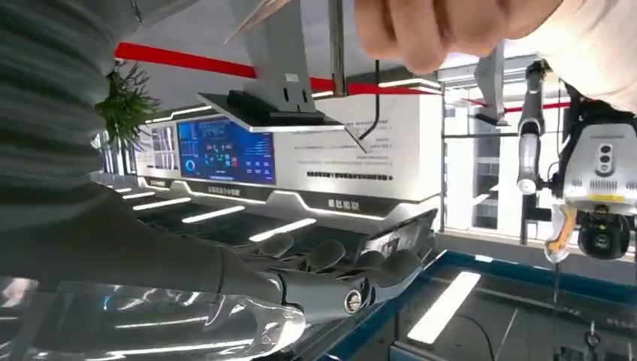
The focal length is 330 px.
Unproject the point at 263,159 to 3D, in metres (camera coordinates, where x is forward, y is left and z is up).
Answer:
(7.111, 1.218, 0.518)

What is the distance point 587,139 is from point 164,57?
1.670 meters

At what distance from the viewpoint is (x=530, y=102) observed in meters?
1.575

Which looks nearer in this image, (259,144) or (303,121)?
(303,121)

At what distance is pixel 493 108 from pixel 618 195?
6.327ft

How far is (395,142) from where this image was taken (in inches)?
204.43

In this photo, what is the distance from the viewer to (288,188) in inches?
263.71

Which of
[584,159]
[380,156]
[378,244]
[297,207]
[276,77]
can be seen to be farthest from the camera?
[297,207]

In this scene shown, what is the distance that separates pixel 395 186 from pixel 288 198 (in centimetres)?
244.5

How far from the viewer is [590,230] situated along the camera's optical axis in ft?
4.987

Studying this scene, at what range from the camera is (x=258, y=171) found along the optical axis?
7.216 meters

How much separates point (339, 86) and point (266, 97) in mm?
427

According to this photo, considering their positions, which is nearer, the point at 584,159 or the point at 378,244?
the point at 584,159

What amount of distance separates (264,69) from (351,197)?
4.745 metres

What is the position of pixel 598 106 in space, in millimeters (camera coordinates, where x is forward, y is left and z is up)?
(1408, -1222, 334)

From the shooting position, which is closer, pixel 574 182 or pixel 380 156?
pixel 574 182

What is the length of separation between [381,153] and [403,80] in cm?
119.4

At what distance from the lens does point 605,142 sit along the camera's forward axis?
135.1 cm

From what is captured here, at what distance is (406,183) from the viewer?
514.8cm

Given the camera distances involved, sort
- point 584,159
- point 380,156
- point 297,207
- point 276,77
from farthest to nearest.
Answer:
point 297,207
point 380,156
point 584,159
point 276,77

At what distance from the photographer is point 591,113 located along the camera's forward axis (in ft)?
4.681

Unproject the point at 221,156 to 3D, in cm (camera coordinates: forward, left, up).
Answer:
(765.7, 228.7, 61.2)

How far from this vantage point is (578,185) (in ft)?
4.680
